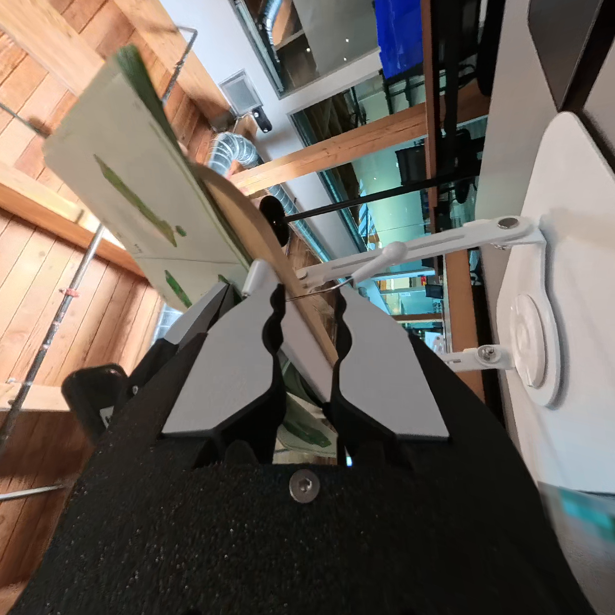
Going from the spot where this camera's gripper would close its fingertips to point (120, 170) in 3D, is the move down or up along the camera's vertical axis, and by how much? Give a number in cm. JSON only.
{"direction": "up", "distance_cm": 7.4}

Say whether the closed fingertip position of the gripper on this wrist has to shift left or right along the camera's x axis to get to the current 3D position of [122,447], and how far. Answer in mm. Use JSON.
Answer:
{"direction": "left", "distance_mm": 43}

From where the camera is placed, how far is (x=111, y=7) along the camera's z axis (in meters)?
2.529

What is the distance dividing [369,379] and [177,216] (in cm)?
15.5

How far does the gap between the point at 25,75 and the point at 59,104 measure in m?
0.210

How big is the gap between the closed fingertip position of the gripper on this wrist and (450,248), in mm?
94

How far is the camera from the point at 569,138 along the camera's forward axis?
118 millimetres

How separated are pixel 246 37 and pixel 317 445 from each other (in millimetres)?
4037

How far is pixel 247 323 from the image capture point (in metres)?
0.098

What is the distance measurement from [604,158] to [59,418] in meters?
2.857

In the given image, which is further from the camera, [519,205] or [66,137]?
[519,205]

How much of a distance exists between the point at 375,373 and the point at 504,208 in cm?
25.7

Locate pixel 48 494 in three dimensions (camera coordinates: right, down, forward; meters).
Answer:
(-1.878, 1.359, 1.874)

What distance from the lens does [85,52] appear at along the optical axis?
6.510ft

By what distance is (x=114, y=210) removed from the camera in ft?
0.666

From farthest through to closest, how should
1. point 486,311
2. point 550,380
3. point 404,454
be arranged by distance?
point 486,311 → point 550,380 → point 404,454

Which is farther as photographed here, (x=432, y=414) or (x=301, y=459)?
(x=301, y=459)

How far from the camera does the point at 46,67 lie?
204.0 cm

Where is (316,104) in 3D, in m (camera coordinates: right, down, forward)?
(0.129, -2.873, 3.653)

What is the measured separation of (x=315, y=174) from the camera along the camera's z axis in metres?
4.159

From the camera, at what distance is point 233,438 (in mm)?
64

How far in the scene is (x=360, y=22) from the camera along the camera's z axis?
8.690 feet

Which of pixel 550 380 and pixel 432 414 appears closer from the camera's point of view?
pixel 432 414

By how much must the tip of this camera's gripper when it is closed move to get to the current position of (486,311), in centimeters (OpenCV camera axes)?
(26.9, 1.6, 24.6)

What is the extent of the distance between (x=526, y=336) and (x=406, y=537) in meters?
0.178

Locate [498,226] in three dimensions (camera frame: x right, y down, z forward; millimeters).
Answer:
(112, -48, 152)

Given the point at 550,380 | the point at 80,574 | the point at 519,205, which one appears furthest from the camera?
the point at 519,205
